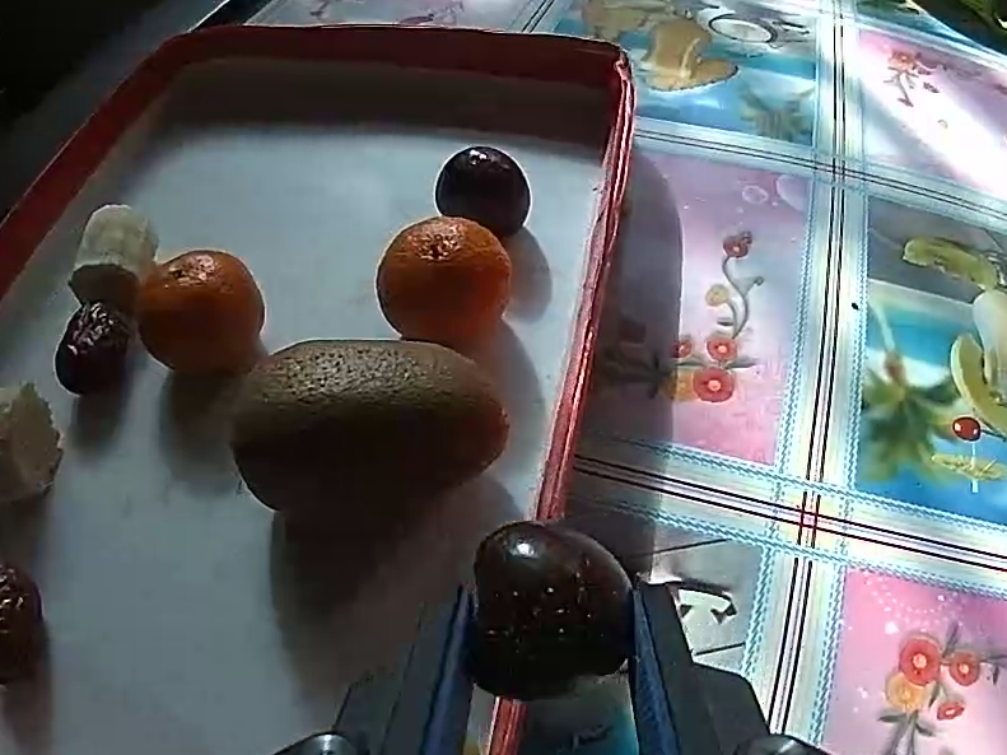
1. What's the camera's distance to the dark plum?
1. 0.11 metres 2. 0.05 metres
1. 0.11 metres
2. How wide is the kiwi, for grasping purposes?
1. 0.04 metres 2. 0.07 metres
1. 0.04 metres
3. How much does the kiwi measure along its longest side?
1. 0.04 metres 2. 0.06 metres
2. 0.06 metres
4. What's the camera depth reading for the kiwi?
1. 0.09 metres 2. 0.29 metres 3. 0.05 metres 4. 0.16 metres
4. 0.16 metres
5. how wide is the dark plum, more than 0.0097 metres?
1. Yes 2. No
1. Yes
